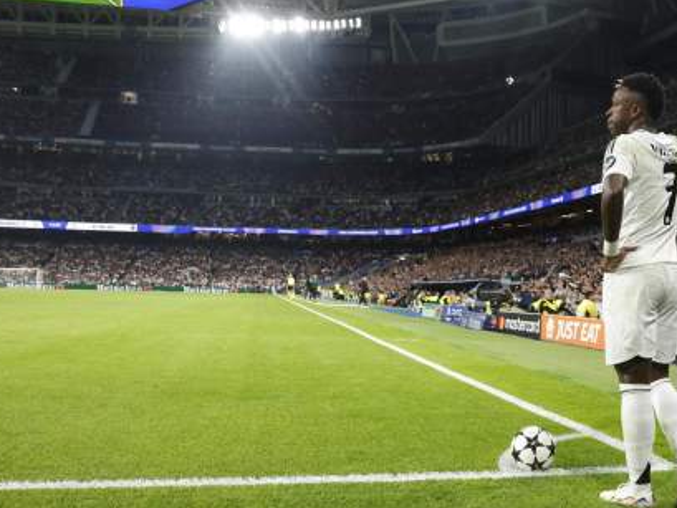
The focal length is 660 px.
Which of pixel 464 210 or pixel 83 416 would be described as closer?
pixel 83 416

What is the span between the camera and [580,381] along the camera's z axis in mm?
9229

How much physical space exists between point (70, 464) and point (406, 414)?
2.98 metres

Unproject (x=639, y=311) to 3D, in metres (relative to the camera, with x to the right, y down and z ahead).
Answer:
(1.65, 0.32, 3.51)

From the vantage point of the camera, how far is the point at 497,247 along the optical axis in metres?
51.0

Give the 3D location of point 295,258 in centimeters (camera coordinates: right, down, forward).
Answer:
(-417, 47, 6620)

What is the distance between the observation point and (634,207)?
367 centimetres

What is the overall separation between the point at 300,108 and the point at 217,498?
68782 mm

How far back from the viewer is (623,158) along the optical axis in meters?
3.58

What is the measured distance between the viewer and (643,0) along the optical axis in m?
44.5

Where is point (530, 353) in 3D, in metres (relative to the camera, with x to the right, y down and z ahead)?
(4.11, 2.12, 13.93)

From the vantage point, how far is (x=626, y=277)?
142 inches

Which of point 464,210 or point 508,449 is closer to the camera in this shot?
point 508,449

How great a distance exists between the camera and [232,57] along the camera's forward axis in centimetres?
7001

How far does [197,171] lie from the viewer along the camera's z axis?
70.0 metres

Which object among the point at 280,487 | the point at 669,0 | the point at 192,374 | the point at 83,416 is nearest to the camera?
the point at 280,487

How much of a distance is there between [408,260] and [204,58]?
30.7 meters

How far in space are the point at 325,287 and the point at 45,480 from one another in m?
57.8

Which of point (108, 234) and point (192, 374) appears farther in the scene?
point (108, 234)

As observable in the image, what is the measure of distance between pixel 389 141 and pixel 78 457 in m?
65.4

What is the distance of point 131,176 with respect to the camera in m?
68.4

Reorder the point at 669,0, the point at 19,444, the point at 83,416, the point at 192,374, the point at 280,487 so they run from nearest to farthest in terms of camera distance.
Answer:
the point at 280,487 < the point at 19,444 < the point at 83,416 < the point at 192,374 < the point at 669,0

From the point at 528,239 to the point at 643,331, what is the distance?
4684 cm
